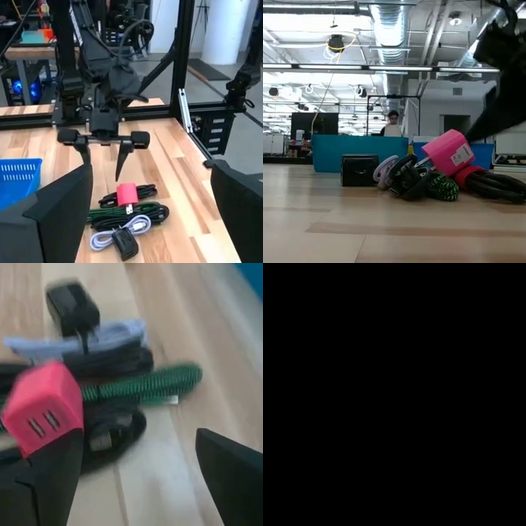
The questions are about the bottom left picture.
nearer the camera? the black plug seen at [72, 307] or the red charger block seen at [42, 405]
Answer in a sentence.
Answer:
That's the red charger block.
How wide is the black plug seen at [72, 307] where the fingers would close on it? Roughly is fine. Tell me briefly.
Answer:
Somewhere near 33 mm.
